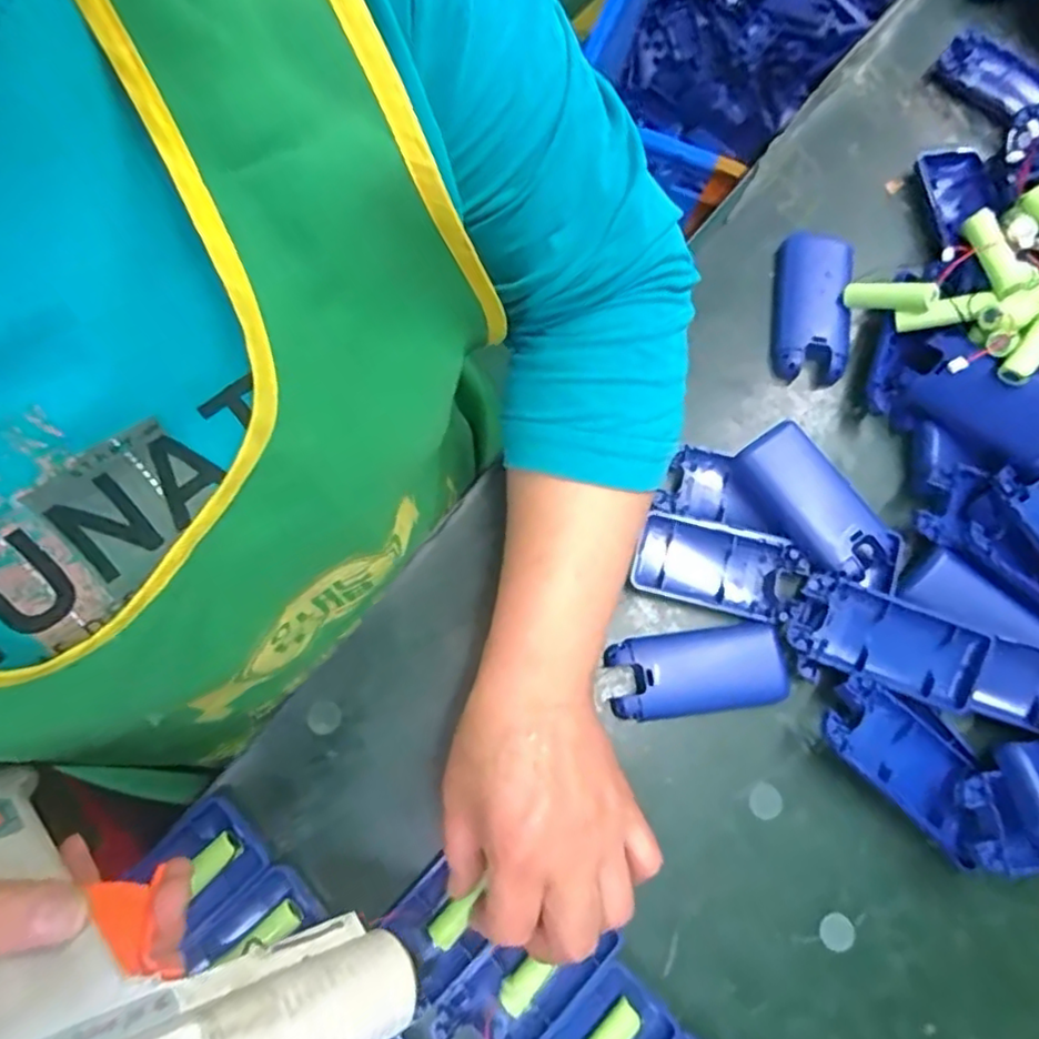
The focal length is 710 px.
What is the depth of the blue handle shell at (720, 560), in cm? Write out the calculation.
Edge pixels: (642, 531), (808, 575)
Physical span ≈ 9.7 cm
Apparent span = √((808 − 642)² + (575 − 531)²) = 172 px
Distance = focal length × physical span ÷ apparent span = 710 × 9.7 ÷ 172 = 40.0 cm
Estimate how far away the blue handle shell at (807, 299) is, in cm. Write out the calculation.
Edge pixels: (826, 235), (818, 385)
Physical span ≈ 9.5 cm
Apparent span = √((826 − 818)² + (385 − 235)²) = 150 px
Distance = focal length × physical span ÷ apparent span = 710 × 9.5 ÷ 150 = 45.0 cm
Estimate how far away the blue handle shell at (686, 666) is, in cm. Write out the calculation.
Edge pixels: (610, 700), (789, 677)
Physical span ≈ 9.7 cm
Apparent span = √((789 − 610)² + (700 − 677)²) = 180 px
Distance = focal length × physical span ÷ apparent span = 710 × 9.7 ÷ 180 = 38.3 cm
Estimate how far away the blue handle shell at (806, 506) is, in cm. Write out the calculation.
Edge pixels: (753, 441), (890, 591)
Physical span ≈ 11.6 cm
Apparent span = √((890 − 753)² + (591 − 441)²) = 203 px
Distance = focal length × physical span ÷ apparent span = 710 × 11.6 ÷ 203 = 40.6 cm
